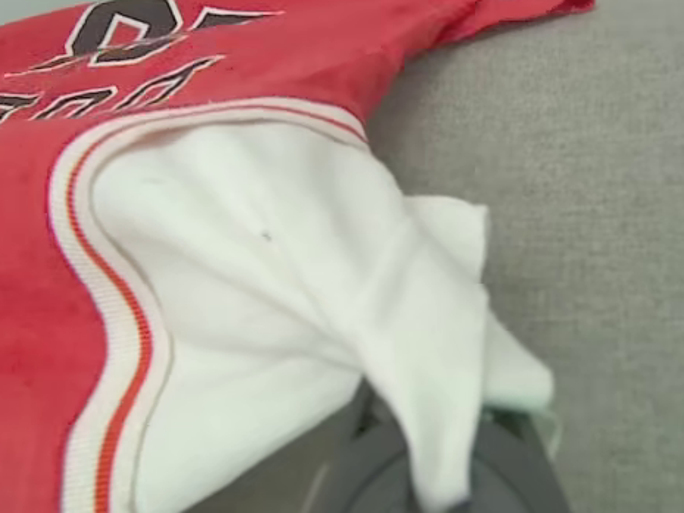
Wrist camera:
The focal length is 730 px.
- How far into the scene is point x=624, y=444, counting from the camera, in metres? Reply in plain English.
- Point x=624, y=444 sits 0.158 m from the camera.
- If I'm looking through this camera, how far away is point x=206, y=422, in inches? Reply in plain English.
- From the viewpoint of this photo, point x=206, y=422 is 5.7 in away.
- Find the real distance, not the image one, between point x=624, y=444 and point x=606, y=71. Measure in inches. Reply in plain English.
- From point x=624, y=444 to point x=606, y=71 it is 5.8 in.
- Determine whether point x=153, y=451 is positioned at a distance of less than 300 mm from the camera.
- yes
